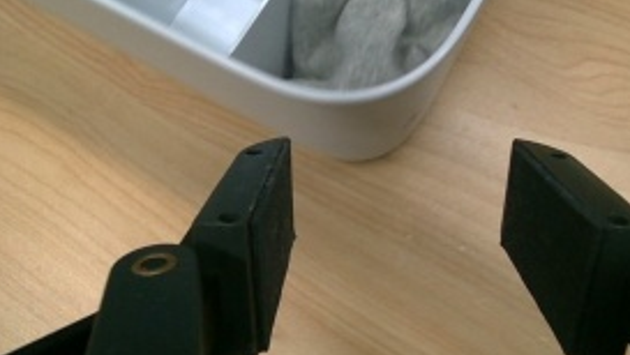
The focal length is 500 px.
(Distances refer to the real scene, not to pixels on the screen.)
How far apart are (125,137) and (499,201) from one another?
0.155 meters

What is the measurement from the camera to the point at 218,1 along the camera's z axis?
22.5 cm

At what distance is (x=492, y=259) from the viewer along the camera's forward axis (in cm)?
18.6

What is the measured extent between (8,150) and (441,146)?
0.180 m

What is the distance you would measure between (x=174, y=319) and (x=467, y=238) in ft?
0.486

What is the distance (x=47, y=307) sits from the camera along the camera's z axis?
0.202 meters

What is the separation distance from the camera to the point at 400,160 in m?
0.199

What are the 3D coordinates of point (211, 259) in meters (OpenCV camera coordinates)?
(-0.015, 0.012, 0.075)

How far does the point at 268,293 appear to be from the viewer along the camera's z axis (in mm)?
82

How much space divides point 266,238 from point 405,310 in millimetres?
119

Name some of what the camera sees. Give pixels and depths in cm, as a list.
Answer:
- sock [368,12]: 17.4 cm

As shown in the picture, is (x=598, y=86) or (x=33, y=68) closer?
(x=598, y=86)

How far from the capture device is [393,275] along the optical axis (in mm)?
189

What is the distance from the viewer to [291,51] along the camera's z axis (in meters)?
0.192

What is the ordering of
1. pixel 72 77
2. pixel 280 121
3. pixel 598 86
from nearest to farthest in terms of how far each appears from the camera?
pixel 280 121 → pixel 598 86 → pixel 72 77

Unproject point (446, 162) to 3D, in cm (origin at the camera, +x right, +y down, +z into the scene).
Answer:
(5.3, -0.6, 19.7)

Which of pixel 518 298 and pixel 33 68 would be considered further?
pixel 33 68

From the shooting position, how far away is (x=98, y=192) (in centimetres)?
21.1
